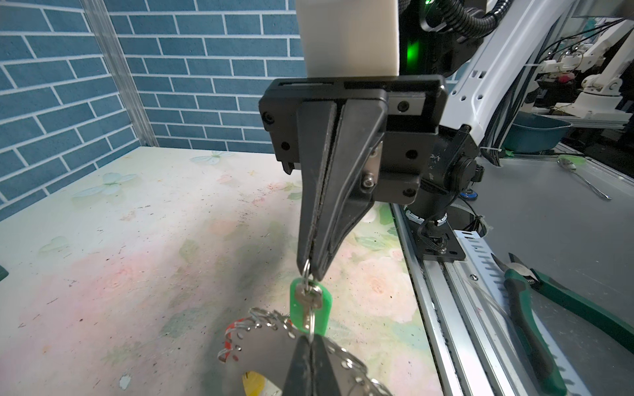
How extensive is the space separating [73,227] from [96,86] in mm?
398

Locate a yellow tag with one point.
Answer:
[255, 383]

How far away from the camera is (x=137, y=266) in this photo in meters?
0.33

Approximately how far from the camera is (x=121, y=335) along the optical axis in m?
0.25

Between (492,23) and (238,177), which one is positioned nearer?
(492,23)

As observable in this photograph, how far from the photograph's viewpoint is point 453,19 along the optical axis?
0.560ft

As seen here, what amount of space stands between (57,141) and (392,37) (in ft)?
2.38

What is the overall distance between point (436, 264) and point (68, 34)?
0.88 metres

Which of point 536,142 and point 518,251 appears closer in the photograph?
point 518,251

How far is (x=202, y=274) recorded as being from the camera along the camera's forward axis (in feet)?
1.03

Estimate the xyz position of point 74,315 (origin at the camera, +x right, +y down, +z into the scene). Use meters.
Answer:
(-0.284, 0.111, 0.269)

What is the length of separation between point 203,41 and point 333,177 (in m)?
0.66

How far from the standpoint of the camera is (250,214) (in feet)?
1.38

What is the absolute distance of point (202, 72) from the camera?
23.54 inches

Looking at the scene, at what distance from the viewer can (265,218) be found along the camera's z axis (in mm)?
412

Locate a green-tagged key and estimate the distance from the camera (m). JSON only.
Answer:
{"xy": [310, 305], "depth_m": 0.102}

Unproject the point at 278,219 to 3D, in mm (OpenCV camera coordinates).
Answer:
(-56, 6, 410)

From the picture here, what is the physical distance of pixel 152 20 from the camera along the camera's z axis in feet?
1.79

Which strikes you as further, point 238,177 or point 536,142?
point 536,142
